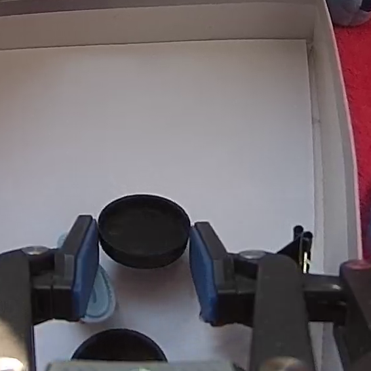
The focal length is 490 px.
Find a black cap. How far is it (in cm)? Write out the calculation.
Pixel: (144, 238)
Endpoints: (144, 194), (144, 269)
Size in pixels = 269 - 194 = 75 px
True size ~ 2.6 cm
Distance from the camera = focal length * true size / size in pixels = 490 * 2.6 / 75 = 17.0 cm
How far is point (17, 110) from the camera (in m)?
0.243
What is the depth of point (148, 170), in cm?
20.3
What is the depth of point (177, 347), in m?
0.150
